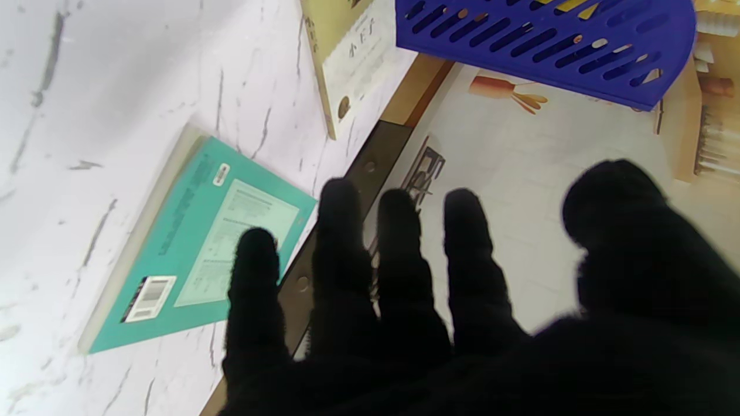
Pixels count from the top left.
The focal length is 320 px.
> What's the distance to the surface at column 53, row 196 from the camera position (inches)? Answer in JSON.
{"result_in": 5.6}
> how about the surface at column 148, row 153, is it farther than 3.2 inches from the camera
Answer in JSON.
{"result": true}
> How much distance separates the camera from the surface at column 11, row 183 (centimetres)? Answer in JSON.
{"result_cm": 12.5}
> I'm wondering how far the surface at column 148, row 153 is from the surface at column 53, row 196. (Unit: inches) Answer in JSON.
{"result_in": 2.0}
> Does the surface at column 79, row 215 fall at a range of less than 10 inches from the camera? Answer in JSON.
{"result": true}
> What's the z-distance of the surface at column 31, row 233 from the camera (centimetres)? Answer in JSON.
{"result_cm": 13.9}
